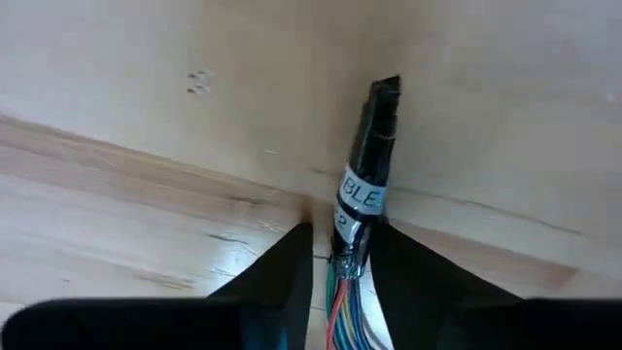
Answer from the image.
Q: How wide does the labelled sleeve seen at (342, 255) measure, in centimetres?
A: about 1.2 centimetres
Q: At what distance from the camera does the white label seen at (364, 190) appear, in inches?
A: about 3.4 inches
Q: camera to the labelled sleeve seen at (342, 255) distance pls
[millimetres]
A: about 100 millimetres
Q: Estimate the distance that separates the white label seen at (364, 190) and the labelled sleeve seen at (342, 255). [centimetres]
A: about 2.5 centimetres
